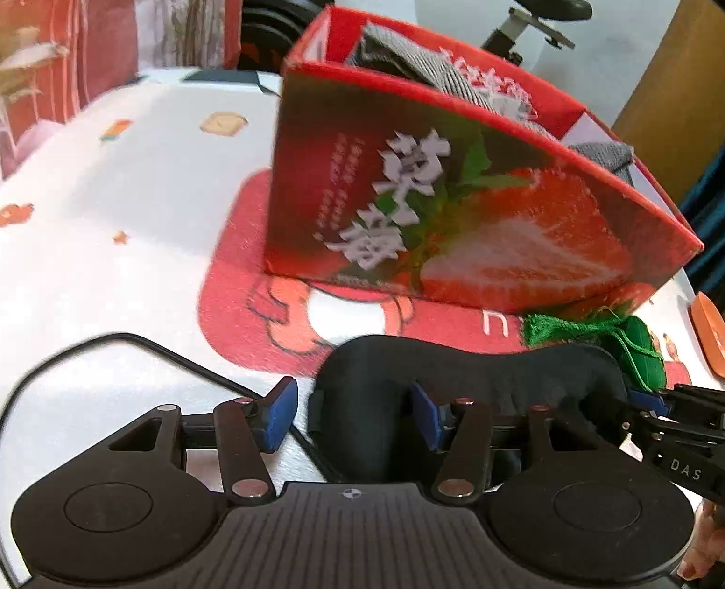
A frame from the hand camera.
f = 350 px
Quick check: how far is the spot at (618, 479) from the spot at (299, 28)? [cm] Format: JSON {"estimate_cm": 96.6}
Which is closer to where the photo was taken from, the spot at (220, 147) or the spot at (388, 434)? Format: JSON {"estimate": "spot at (388, 434)"}
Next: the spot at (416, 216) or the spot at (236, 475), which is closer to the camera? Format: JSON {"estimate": "spot at (236, 475)"}
